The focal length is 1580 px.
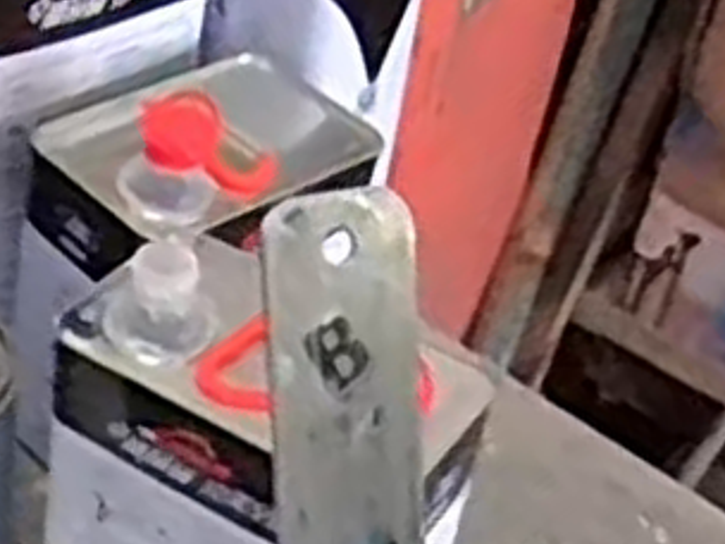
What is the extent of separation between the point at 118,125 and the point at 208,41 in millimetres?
123

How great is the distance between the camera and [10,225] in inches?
31.03

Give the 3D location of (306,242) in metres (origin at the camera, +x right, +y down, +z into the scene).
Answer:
(-0.010, -0.005, 0.291)

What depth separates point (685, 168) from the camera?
1187mm

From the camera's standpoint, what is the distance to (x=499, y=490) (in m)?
0.89

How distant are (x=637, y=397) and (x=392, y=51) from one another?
2.039 ft

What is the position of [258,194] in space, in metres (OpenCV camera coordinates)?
(-0.052, -0.038, 0.779)

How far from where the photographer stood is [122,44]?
2.651 ft

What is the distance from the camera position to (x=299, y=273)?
0.29 m

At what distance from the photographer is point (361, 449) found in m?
0.30

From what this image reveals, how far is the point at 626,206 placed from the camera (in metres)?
1.24

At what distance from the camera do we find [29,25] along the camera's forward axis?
751 mm

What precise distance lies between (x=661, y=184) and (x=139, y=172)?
56.5cm

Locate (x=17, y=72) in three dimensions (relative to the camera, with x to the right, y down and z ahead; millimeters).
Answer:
(-168, -98, 756)

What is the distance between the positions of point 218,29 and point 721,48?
409 millimetres

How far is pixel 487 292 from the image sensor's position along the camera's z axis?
4.141 ft
